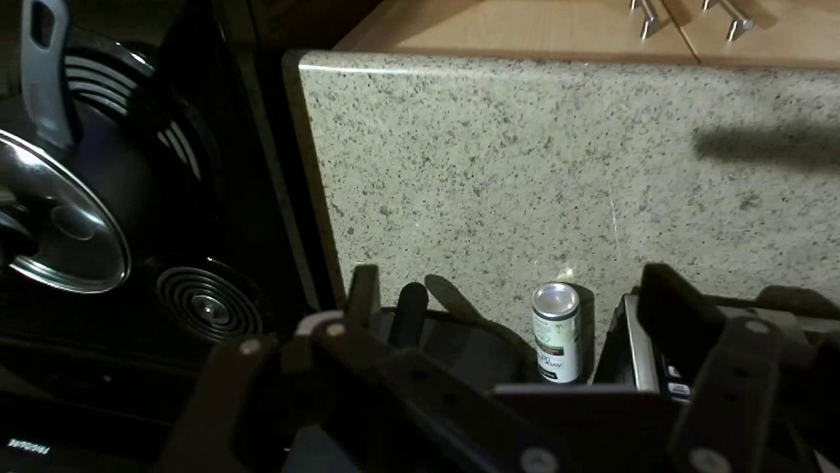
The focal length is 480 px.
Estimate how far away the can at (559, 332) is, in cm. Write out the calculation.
True size ≈ 5.1 cm
Opposite edges: (534, 334), (580, 331)
Size in the image = √((580 − 534)² + (334 − 331)²) = 46 px
Depth = focal length × true size / size in the image = 480 × 5.1 / 46 = 53.2 cm
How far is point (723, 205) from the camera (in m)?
0.453
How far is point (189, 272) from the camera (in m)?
0.600
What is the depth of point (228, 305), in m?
0.624
